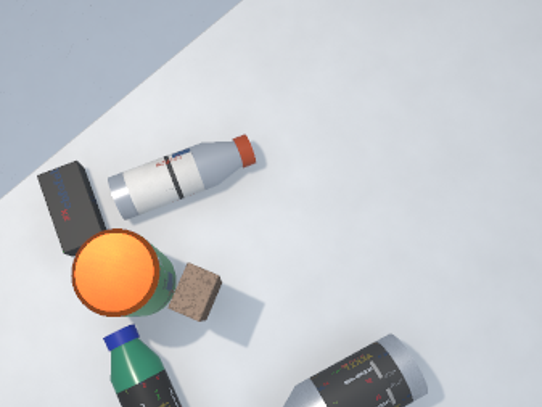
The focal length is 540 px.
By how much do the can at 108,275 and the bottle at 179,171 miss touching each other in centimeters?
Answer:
2.5
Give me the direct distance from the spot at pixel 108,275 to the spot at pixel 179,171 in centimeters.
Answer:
13.4
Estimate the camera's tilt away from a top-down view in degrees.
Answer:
12
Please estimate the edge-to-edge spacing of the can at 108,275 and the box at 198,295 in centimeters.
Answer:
1.2
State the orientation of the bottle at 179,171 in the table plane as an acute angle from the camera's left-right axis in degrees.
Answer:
22
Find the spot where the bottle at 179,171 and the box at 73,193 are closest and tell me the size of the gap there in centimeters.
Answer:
2.2
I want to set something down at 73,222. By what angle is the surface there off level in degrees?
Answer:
0
